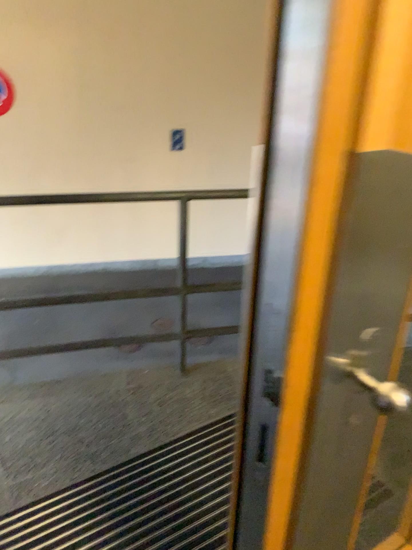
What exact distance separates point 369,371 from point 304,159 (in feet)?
1.21

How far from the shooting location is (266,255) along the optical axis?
54 centimetres

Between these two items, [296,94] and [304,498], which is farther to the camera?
[304,498]

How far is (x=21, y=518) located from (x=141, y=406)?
66 centimetres

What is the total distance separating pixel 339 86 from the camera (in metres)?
0.44

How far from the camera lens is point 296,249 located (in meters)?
0.51

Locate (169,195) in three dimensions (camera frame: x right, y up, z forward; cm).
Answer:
(-15, 32, 197)

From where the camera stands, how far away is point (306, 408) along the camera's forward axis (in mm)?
613

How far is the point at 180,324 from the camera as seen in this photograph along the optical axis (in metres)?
2.20

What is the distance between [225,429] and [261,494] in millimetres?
1262

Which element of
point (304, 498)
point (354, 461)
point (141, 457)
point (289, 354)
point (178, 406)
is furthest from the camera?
point (178, 406)

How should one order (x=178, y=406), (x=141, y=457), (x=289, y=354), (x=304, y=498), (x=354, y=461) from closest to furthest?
(x=289, y=354) < (x=304, y=498) < (x=354, y=461) < (x=141, y=457) < (x=178, y=406)

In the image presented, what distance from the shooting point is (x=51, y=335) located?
13.8 ft

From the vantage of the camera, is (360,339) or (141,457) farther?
(141,457)

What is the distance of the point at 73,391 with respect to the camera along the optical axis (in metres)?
2.12

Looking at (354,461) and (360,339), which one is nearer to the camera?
(360,339)

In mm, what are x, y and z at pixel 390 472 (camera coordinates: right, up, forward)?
(723, -794, 1773)

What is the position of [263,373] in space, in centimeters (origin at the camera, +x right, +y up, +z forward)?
(8, -14, 59)

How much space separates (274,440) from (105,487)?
1261mm

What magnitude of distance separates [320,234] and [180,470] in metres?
1.48

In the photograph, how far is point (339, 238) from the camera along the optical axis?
53cm

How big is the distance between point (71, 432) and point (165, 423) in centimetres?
40

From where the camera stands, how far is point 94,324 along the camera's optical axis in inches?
170
